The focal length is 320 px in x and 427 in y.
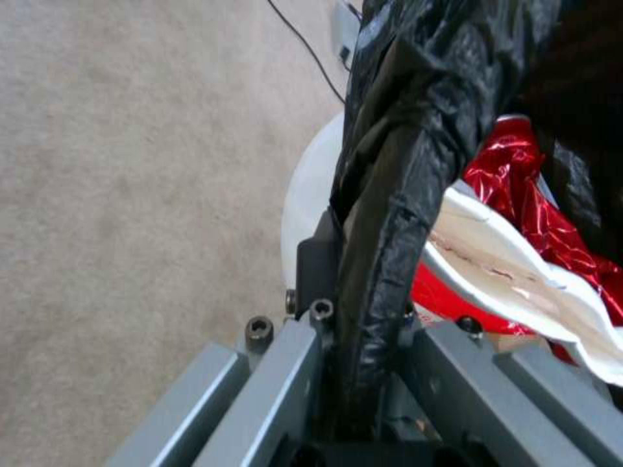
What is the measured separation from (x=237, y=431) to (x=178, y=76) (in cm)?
75.6

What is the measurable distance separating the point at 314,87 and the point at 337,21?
366 millimetres

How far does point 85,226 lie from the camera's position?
1.554 ft

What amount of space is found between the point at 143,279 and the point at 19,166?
0.214 meters

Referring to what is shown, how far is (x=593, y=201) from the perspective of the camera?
174mm

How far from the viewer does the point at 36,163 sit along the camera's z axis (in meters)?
0.473

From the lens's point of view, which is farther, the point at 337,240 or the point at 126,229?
the point at 126,229

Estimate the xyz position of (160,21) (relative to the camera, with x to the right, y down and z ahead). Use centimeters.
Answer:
(-35.6, -37.7, 74.0)

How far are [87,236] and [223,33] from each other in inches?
22.42

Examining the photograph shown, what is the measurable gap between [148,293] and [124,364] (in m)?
0.085

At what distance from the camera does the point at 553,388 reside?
0.227 ft

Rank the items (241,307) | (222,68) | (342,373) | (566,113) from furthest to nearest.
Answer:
(222,68), (241,307), (566,113), (342,373)

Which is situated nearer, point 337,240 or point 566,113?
point 337,240

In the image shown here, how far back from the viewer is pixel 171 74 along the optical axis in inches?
27.11

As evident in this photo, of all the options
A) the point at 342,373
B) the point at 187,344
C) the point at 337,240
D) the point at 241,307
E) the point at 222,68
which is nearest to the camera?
the point at 342,373

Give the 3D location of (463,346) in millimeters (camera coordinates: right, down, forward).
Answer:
(39, 22, 81)

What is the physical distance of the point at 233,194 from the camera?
65.1cm

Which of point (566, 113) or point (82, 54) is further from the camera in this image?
point (82, 54)

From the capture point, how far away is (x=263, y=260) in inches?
24.59

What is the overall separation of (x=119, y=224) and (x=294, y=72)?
25.26 inches

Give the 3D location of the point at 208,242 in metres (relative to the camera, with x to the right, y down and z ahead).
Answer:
(-0.187, 0.012, 0.575)

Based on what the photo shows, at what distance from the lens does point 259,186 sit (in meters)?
0.700

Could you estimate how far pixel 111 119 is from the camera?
57.0cm
